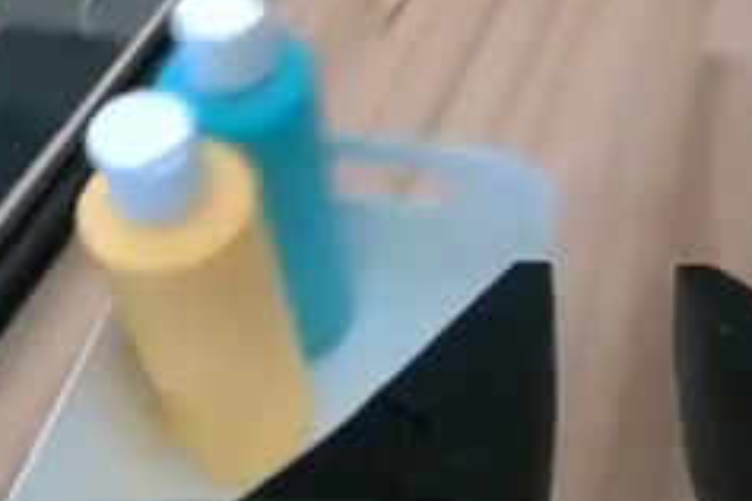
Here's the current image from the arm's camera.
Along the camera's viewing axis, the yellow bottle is 0.28 meters out.
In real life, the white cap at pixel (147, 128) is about 0.04 meters long.
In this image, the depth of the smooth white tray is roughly 0.45 meters.
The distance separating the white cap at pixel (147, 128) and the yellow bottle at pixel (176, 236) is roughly 0.03 meters.
